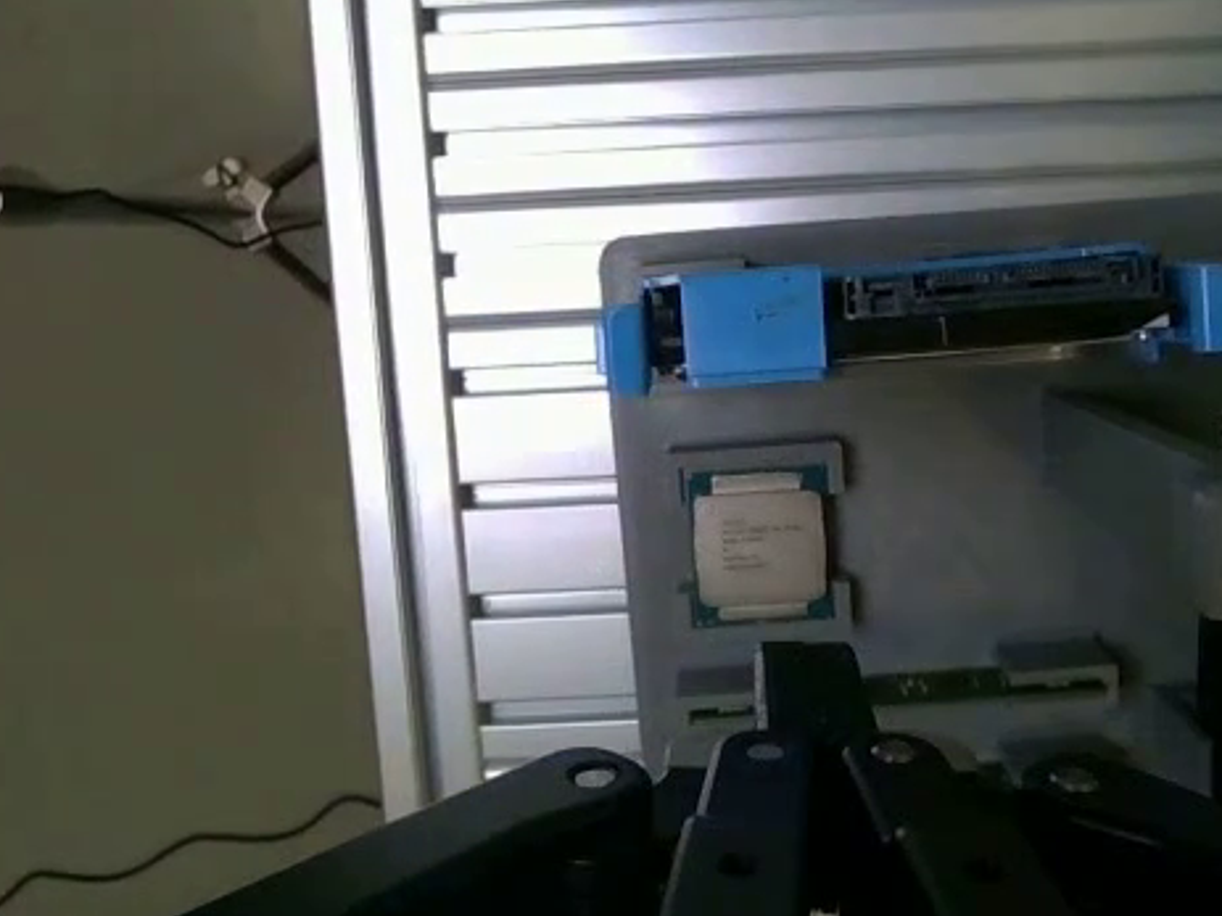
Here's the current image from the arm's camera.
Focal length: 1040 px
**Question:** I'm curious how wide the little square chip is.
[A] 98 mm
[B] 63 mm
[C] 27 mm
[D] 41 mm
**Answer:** D

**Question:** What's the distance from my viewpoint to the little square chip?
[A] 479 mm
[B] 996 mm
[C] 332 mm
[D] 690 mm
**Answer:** C

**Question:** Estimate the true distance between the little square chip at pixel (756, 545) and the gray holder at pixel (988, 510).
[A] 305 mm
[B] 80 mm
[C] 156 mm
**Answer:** B

